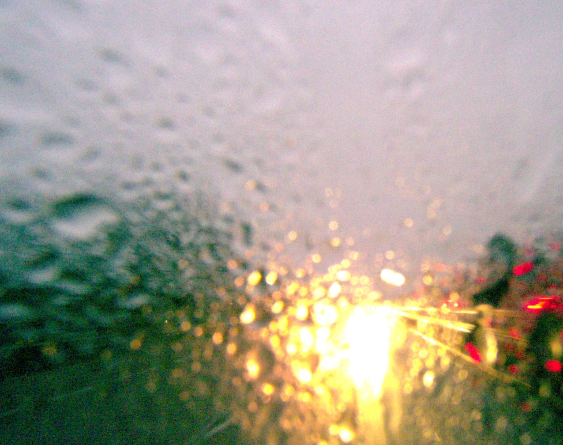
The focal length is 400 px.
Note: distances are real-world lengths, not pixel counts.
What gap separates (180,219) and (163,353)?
42.6 feet

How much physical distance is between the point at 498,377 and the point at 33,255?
2368 centimetres

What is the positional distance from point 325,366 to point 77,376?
679cm

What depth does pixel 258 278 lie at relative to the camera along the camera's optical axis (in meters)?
51.8

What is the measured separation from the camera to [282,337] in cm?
2150

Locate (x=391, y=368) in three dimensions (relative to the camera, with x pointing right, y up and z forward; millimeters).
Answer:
(2798, -3688, 9537)

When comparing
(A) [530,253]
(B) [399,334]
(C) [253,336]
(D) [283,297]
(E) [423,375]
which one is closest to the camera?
(E) [423,375]

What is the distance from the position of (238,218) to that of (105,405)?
25502mm

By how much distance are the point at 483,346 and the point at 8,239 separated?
20.2 m

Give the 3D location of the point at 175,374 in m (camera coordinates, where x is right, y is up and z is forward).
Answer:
(-2.80, -4.07, 10.90)

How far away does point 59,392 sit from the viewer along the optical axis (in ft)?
30.9

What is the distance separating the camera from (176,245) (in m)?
28.2

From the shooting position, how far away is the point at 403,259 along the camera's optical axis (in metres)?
23.2

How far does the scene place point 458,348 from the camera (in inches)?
468

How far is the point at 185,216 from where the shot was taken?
96.2ft

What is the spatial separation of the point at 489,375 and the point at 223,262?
24996 mm

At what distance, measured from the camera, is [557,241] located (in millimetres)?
38082

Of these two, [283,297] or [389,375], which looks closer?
[389,375]

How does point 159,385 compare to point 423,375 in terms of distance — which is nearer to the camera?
point 423,375

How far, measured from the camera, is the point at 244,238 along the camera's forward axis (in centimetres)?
3334

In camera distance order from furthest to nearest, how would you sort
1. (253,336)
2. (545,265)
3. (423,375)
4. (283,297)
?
1. (283,297)
2. (545,265)
3. (253,336)
4. (423,375)

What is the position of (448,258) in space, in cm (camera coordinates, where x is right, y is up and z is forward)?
(970, -194, 2206)

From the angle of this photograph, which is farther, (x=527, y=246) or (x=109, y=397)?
(x=527, y=246)
